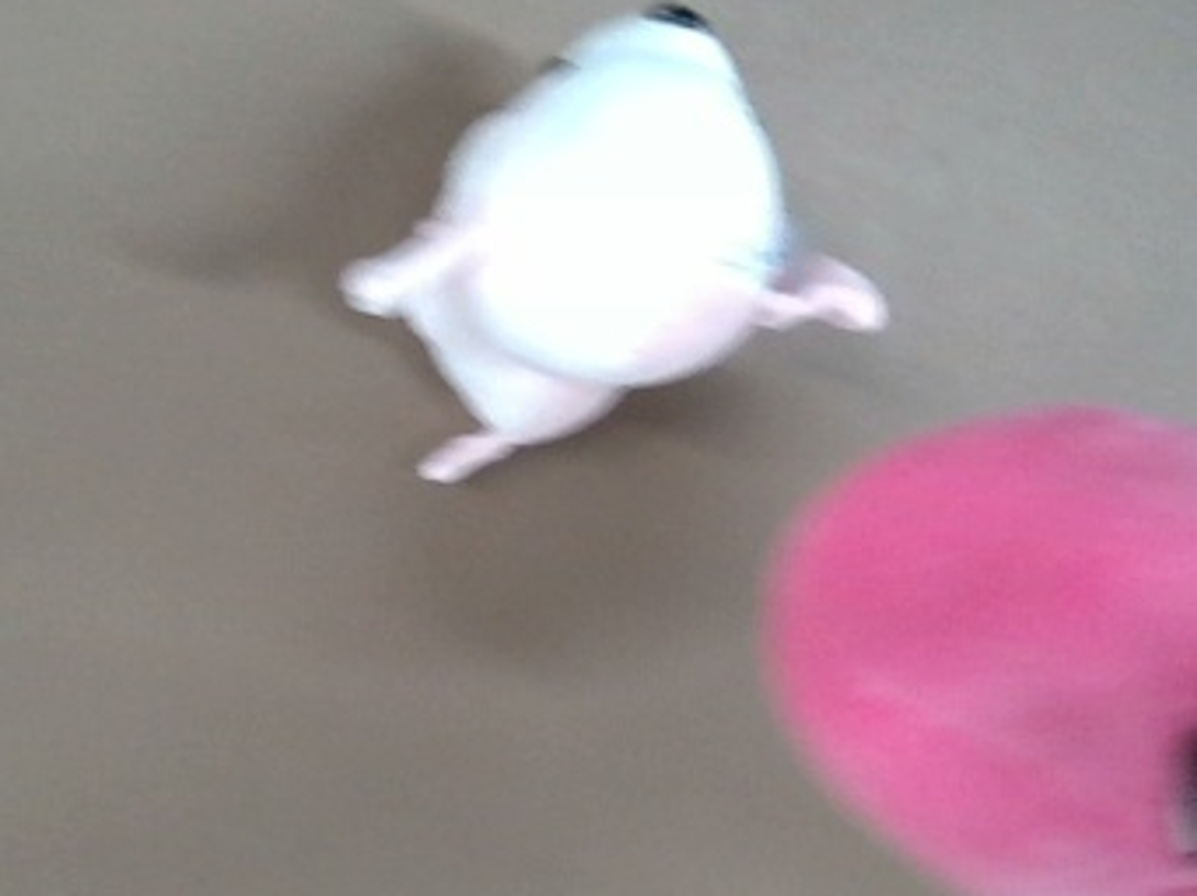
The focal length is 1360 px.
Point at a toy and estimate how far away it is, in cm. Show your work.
Pixel: (600, 250)
Endpoints: (526, 89), (650, 382)
Apparent span = √((650 - 526)² + (382 - 89)²) = 318 px
Actual span ≈ 9.4 cm
Depth = focal length × actual span / apparent span = 1360 × 9.4 / 318 = 40.2 cm
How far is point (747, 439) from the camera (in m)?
0.592
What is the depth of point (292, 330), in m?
0.529
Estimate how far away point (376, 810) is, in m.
0.604
